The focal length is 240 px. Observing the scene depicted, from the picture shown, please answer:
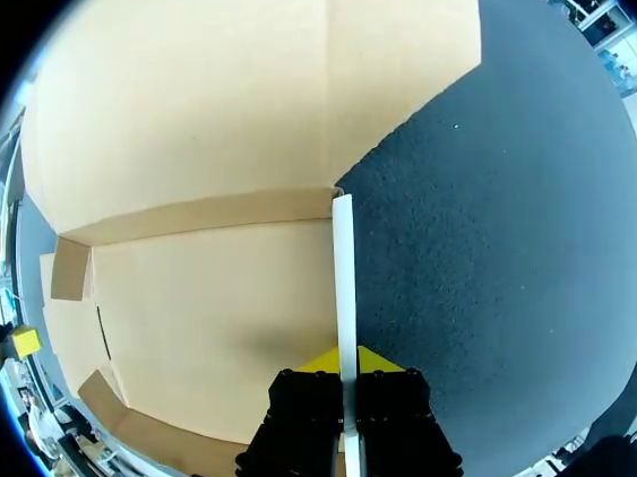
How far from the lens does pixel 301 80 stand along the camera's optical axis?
0.11 meters

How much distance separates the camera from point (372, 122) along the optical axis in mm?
105

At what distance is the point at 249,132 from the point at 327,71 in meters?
0.05

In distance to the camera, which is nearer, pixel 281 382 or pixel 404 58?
pixel 281 382

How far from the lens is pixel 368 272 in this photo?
0.334 feet

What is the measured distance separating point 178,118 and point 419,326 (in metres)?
0.18

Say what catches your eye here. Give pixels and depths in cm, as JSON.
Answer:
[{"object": "tray floor", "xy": [205, 317], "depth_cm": 10.3}]

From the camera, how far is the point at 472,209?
98 millimetres

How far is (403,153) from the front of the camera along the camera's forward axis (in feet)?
0.34

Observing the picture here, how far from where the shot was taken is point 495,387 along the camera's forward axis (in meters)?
0.09

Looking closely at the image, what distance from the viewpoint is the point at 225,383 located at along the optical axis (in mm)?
101

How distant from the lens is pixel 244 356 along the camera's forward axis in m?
0.10

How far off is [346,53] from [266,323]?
0.15 meters

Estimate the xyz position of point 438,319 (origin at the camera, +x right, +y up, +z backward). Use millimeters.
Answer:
(56, -38, -97)

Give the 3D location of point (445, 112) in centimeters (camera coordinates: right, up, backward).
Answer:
(6.5, 6.9, -10.1)

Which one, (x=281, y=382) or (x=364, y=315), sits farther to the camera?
(x=364, y=315)

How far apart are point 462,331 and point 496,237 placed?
51mm
